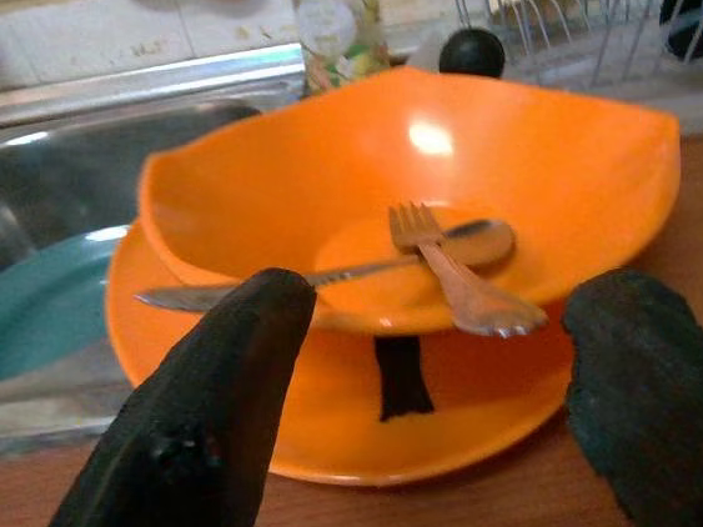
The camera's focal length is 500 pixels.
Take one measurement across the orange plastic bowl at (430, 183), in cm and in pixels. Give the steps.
Real size ≈ 19.5 cm
Opposite edges: (146, 166), (675, 198)
Size in the image = √((675 − 146)² + (198 − 166)²) = 530 px
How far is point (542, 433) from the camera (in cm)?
16.0
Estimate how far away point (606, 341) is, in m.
0.083
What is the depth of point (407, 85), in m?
0.274
